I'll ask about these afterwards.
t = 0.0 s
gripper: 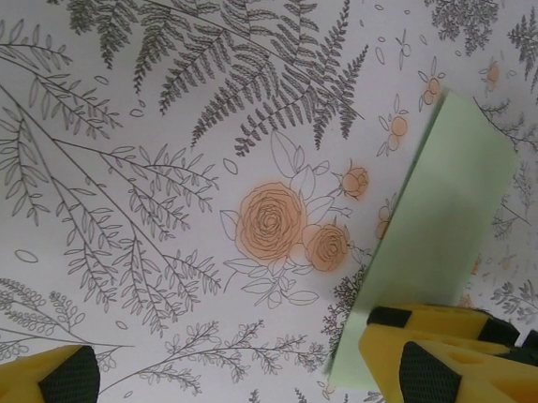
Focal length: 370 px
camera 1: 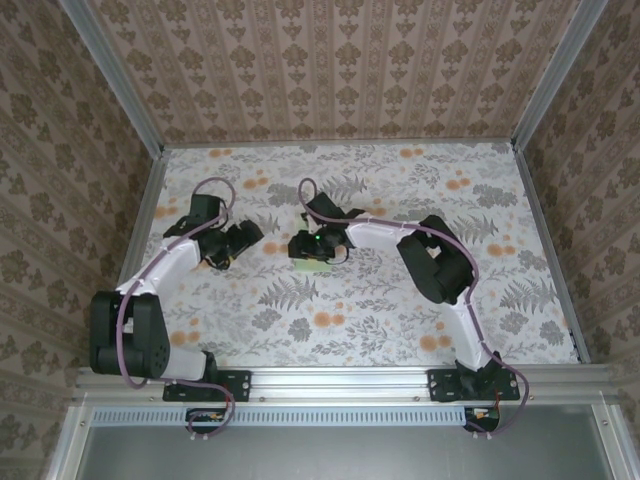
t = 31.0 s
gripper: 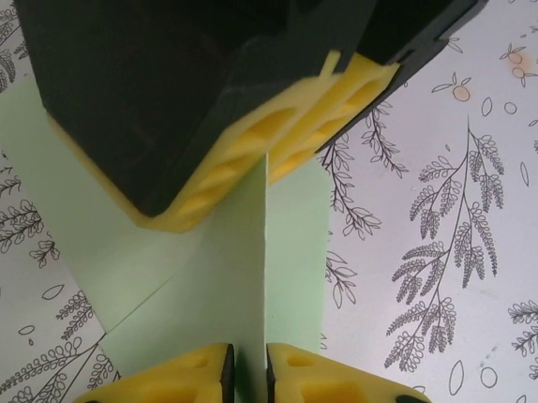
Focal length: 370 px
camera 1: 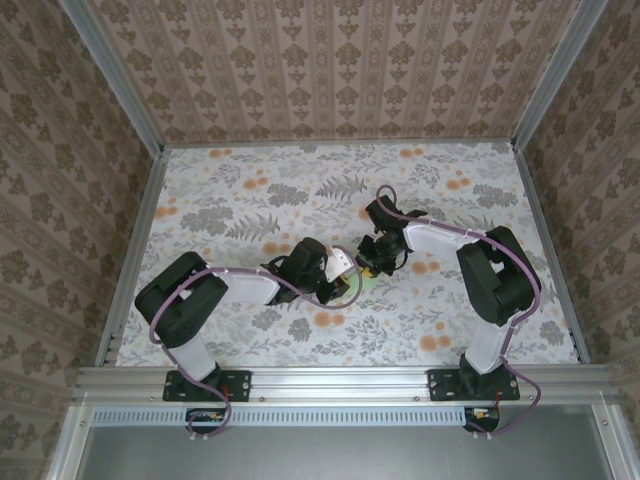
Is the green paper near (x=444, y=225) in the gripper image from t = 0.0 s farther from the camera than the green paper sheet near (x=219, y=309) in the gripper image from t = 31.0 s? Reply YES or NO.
YES

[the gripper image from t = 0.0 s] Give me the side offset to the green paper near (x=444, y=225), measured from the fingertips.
right by 13.7 centimeters

